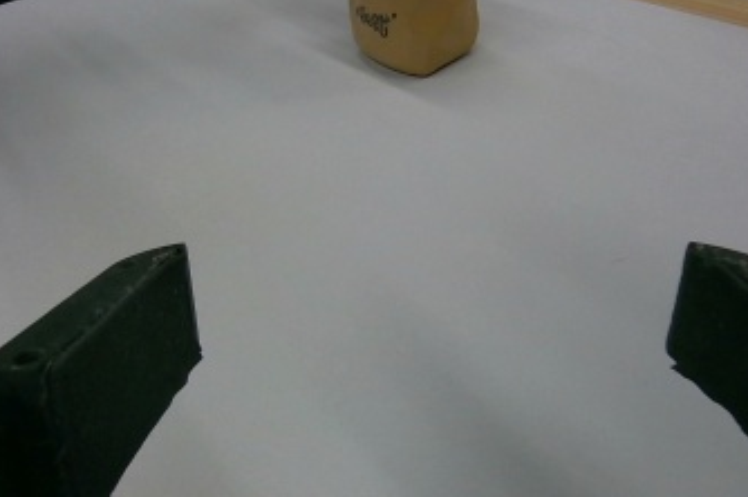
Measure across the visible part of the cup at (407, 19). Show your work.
Actual size ≈ 7.9 cm
Edge pixels: (350, 19), (478, 19)
Size in the image = 478 - 350 = 128 px
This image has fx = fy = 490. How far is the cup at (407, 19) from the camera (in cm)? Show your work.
Distance = focal length · actual size / size in the image = 490 · 7.9 / 128 = 30.2 cm
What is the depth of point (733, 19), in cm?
35.2
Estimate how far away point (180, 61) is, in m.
0.35
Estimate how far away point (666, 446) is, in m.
0.14
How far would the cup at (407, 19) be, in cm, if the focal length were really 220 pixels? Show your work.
Distance = focal length · actual size / size in the image = 220 · 7.9 / 128 = 13.6 cm
